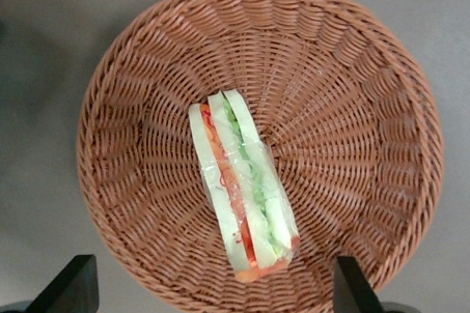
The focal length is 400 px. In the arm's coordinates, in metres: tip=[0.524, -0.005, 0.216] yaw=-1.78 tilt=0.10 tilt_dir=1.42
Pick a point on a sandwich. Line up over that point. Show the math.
Sandwich: at (243, 183)
Going straight down, the gripper lands at: (248, 178)
Offset right in the image ≈ -0.003 m
Offset up in the image ≈ -0.004 m
Image right, in the arm's axes = (cos(yaw), sin(yaw)) = (cos(-1.78), sin(-1.78)) = (-0.208, -0.978)
Image up, in the arm's axes = (-sin(yaw), cos(yaw)) = (0.978, -0.208)
Move = offset right · image right + offset up · image up = -0.003 · (-0.208, -0.978) + (-0.004) · (0.978, -0.208) = (-0.003, 0.004) m
Target = tip + move = (0.524, -0.005) + (-0.003, 0.004) = (0.521, -0.001) m
Distance to move = √((-0.003)² + 0.004²) = 0.005 m
Lined up to begin with (within 0.02 m)? 0.005 < 0.02, so yes
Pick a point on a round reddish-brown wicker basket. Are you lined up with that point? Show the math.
Round reddish-brown wicker basket: at (360, 86)
Going straight down, the gripper lands at: (248, 178)
Offset right in the image ≈ 0.090 m
Offset up in the image ≈ 0.058 m
Image right, in the arm's axes = (cos(yaw), sin(yaw)) = (cos(-1.78), sin(-1.78)) = (-0.208, -0.978)
Image up, in the arm's axes = (-sin(yaw), cos(yaw)) = (0.978, -0.208)
Move = offset right · image right + offset up · image up = 0.090 · (-0.208, -0.978) + 0.058 · (0.978, -0.208) = (0.038, -0.100) m
Target = tip + move = (0.524, -0.005) + (0.038, -0.100) = (0.562, -0.105) m
Distance to move = √(0.038² + (-0.100)²) = 0.107 m
Lined up (within 0.02 m)? 0.107 ≥ 0.02, so no
